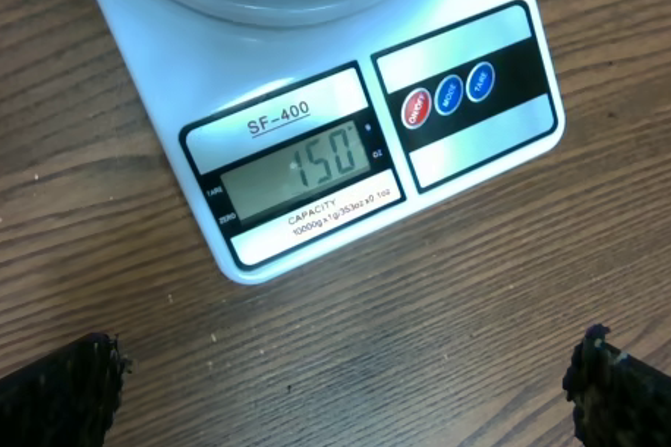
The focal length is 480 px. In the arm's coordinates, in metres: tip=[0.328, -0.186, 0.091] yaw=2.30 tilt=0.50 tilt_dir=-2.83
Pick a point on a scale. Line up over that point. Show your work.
Scale: at (160, 75)
Going straight down, the gripper lands at: (296, 275)
Offset right in the picture ≈ -0.049 m
Offset up in the picture ≈ 0.072 m
Picture right, in the arm's axes = (cos(yaw), sin(yaw)) = (cos(2.30), sin(2.30)) = (-0.666, 0.746)
Picture up, in the arm's axes = (-sin(yaw), cos(yaw)) = (-0.746, -0.666)
Move = offset right × picture right + offset up × picture up = -0.049 × (-0.666, 0.746) + 0.072 × (-0.746, -0.666) = (-0.021, -0.085) m
Target = tip + move = (0.328, -0.186) + (-0.021, -0.085) = (0.307, -0.271) m
Distance to move = √((-0.021)² + (-0.085)²) = 0.088 m
Lined up already (within 0.02 m)? 0.088 ≥ 0.02, so no
